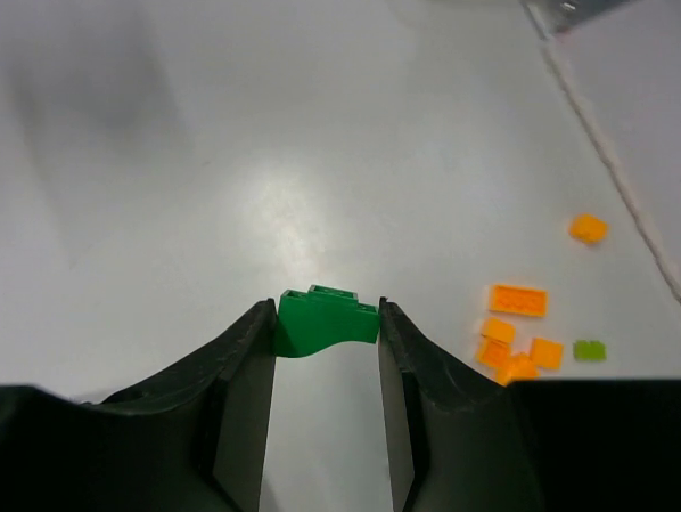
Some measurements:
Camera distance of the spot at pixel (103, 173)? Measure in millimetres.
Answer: 296mm.
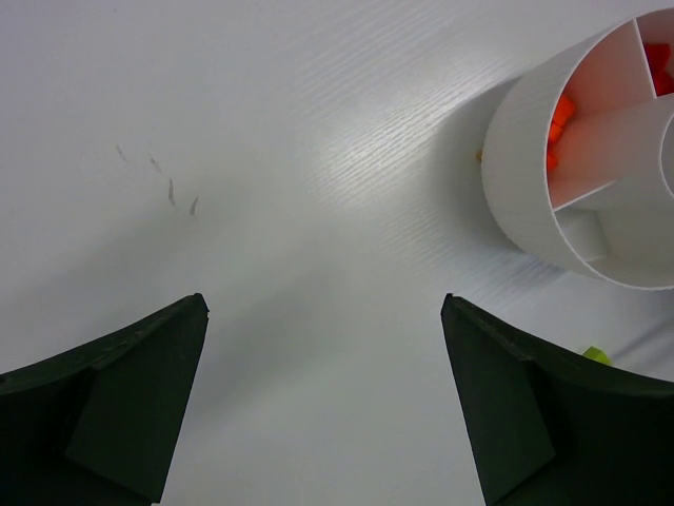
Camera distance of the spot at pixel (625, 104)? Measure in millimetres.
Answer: 229mm.
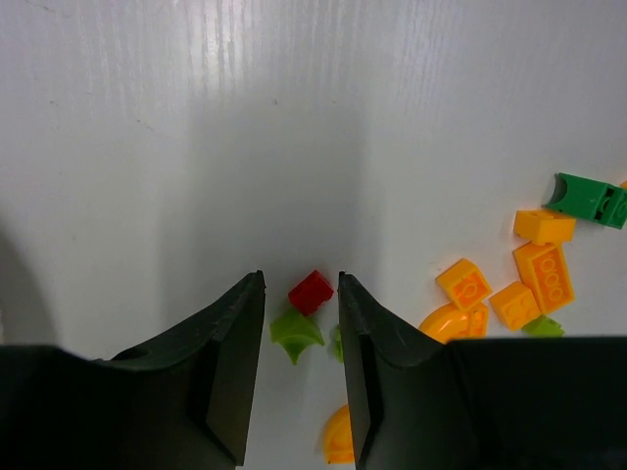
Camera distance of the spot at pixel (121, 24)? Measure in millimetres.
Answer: 121mm.
